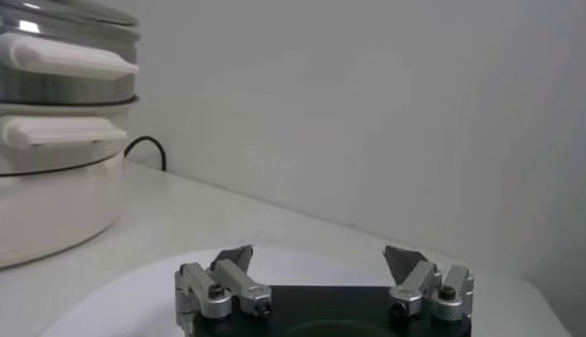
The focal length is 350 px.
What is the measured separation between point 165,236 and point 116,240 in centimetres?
5.2

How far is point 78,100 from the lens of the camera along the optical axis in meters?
0.304

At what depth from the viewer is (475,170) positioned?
1.555ft

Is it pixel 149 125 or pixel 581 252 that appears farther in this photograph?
pixel 149 125

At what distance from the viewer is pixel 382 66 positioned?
0.492 meters

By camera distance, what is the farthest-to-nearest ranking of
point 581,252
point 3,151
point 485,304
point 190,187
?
point 190,187, point 581,252, point 485,304, point 3,151

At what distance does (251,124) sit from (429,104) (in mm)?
278

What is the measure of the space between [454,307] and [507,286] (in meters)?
0.389

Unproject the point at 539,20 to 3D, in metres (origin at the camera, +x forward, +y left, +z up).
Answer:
(0.419, -0.306, 0.183)

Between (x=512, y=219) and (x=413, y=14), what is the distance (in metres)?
0.312

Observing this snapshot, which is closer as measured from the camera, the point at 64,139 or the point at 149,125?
the point at 64,139

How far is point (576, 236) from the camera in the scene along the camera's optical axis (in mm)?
445

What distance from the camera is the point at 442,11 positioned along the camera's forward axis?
45.5 cm

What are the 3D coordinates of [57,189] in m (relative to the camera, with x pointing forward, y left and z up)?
(0.316, 0.211, -0.019)

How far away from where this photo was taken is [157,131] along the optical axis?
25.31 inches

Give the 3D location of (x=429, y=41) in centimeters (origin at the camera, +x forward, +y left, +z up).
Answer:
(46.6, -18.6, 17.2)

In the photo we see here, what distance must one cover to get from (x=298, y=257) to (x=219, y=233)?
0.417 feet

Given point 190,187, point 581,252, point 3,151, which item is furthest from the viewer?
point 190,187

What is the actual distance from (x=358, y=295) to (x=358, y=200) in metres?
0.383

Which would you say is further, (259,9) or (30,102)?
(259,9)

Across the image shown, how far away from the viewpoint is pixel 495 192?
470mm

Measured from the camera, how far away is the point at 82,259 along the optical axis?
13.62 inches

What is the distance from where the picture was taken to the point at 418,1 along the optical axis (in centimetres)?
46.2
